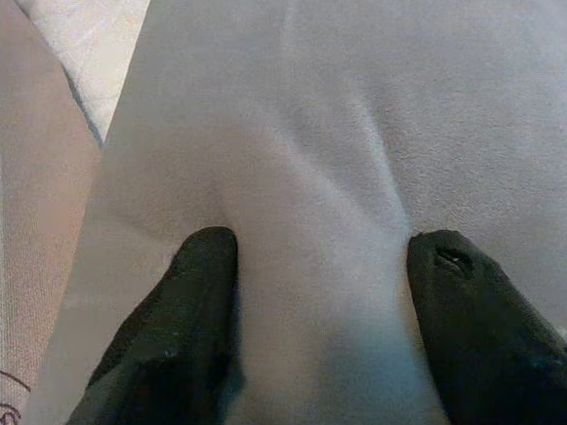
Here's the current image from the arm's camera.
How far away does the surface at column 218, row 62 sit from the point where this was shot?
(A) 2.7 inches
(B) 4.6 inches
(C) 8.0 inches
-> (B)
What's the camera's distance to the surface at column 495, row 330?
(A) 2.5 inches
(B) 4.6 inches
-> (A)
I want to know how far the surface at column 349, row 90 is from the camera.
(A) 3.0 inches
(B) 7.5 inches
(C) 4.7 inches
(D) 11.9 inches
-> (C)
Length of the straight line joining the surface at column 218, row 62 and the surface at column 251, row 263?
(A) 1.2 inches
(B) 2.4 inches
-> (B)
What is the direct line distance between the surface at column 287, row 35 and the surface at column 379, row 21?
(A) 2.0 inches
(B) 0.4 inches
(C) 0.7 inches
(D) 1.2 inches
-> (D)
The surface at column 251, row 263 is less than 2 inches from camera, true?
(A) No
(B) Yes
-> (A)
